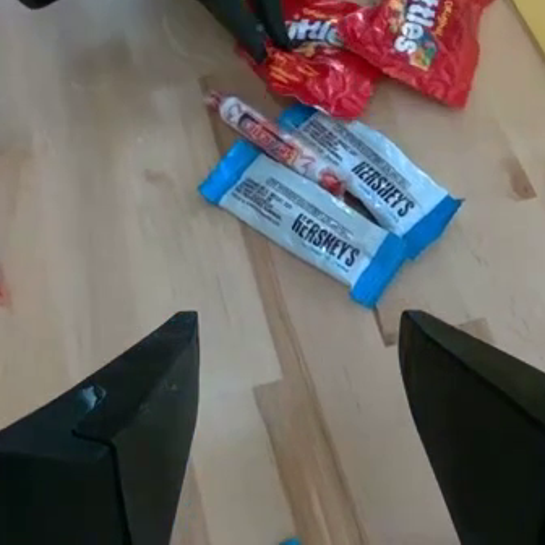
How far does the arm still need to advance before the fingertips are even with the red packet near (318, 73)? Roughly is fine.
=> 16 cm
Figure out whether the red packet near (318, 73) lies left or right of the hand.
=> right
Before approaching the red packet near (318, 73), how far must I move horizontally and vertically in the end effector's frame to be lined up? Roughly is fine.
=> 1 cm right; 5 cm up
